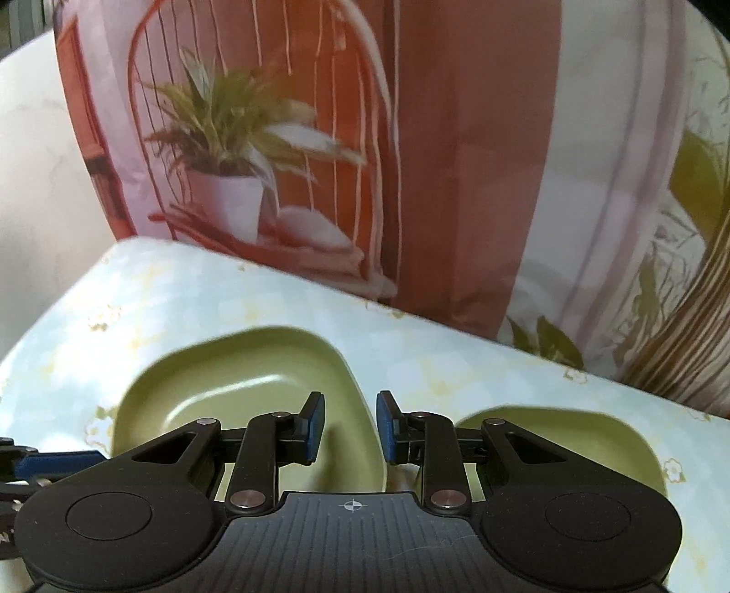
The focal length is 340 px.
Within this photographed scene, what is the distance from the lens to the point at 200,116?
0.31 metres

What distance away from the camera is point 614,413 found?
7.11 inches

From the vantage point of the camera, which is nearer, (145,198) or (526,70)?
(526,70)

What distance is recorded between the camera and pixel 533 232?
0.23 meters

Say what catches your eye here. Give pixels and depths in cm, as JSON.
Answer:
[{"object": "red chair", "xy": [320, 137], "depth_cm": 26.5}]

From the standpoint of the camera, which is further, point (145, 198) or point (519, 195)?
point (145, 198)

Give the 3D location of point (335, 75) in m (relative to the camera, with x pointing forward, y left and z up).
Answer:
(0.217, 0.010, 0.190)

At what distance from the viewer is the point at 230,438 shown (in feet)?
0.28

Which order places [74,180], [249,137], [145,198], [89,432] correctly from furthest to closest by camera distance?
[74,180] → [145,198] → [249,137] → [89,432]

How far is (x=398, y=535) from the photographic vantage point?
4.8cm

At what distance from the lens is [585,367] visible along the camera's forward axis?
264 millimetres

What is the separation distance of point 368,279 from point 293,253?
0.09m

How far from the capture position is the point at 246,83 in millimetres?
257

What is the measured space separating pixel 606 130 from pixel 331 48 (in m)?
0.20

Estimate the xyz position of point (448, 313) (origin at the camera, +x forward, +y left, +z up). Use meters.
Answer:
(0.328, -0.099, 0.005)

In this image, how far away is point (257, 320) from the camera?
267mm

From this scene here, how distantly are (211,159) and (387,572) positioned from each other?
0.41 m

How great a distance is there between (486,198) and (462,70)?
0.322 ft
